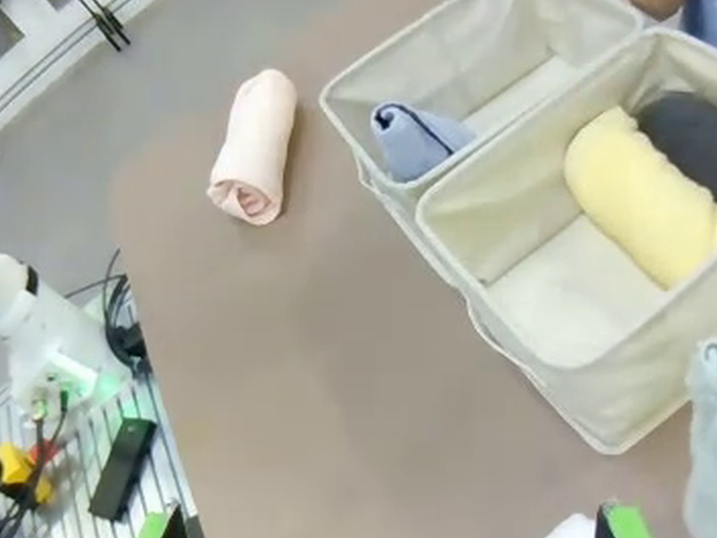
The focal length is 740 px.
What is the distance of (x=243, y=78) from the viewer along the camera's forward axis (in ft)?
10.052

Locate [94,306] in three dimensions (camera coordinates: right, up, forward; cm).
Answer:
(-45.2, -6.0, 121.4)

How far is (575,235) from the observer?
26.29 inches

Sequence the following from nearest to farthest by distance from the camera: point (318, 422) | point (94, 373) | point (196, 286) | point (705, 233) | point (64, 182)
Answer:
point (705, 233) → point (318, 422) → point (196, 286) → point (94, 373) → point (64, 182)

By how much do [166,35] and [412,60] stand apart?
3450 millimetres

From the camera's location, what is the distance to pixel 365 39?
1.047m

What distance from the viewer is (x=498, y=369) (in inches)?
24.73

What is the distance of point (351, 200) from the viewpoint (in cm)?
85.0

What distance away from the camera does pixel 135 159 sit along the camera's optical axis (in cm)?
116.7

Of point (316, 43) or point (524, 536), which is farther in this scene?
point (316, 43)

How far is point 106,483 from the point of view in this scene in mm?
957

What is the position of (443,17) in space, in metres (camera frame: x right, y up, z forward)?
(0.088, 0.269, 0.756)

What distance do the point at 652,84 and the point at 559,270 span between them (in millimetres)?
193

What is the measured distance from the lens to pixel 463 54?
2.591 ft

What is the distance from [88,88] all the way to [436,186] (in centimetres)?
386.6

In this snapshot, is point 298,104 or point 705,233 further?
point 298,104

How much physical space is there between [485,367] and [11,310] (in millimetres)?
706

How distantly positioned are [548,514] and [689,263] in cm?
21.9

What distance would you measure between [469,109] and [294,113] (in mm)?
286

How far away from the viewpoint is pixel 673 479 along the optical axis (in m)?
0.499

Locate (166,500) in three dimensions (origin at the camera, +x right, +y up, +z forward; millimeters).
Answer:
(-255, -300, 917)

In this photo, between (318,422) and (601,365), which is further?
(318,422)

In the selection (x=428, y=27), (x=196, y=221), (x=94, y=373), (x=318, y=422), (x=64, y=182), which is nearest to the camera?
(x=318, y=422)
